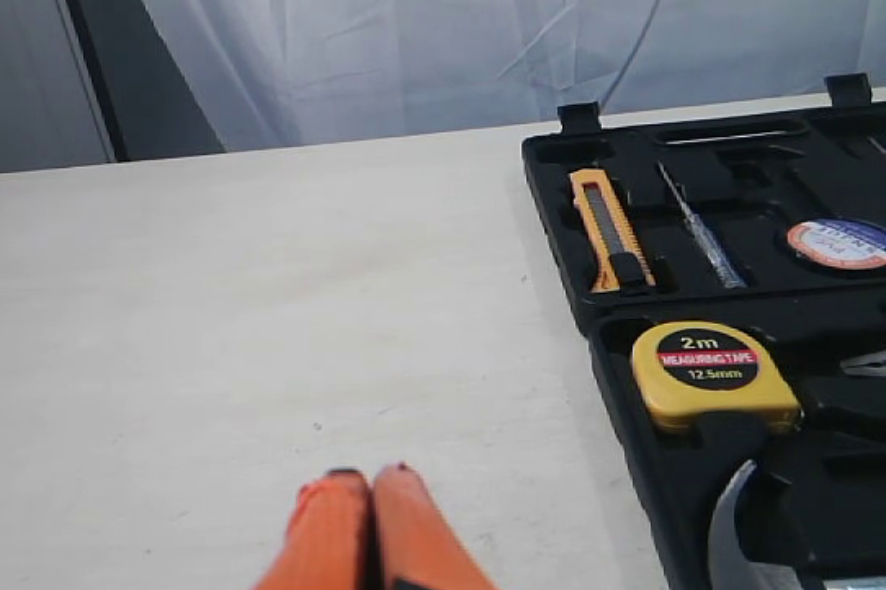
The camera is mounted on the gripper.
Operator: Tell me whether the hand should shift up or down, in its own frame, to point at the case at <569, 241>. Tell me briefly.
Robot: Move the gripper down.
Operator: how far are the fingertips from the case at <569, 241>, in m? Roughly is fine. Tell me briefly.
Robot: It's 0.41 m.
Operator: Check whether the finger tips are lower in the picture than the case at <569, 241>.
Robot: Yes.
